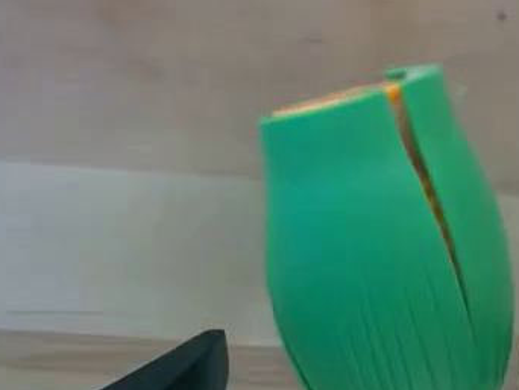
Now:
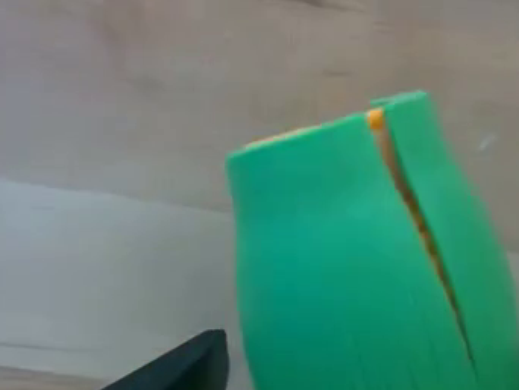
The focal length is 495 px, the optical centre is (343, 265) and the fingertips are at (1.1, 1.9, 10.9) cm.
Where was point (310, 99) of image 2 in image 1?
[300, 64]
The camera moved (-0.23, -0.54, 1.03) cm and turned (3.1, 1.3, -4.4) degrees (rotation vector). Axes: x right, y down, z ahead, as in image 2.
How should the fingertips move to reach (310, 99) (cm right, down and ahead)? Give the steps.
In image 1: (300, 64)
Lens distortion: small
With the camera's turn undone = (300, 64) rotated by (-3.1, -1.3, 4.4) degrees = (304, 91)
Shift in y = 91 - 99 = -8 px, too small to triangulate
Estimated depth ≈ 10.1 cm
Right of the camera = (x - centre x) · depth / focal length = (310 - 343) · 10.1 / 495 = -0.7 cm
Down from the camera = (y - centre y) · depth / focal length = (99 - 265) · 10.1 / 495 = -3.4 cm
From the fingertips = (right, down, depth) - fingertips = (-0.7, -3.4, 10.1) - (1.1, 1.9, 10.9) = (-1.8, -5.3, -0.8) cm
Between the fingers? no
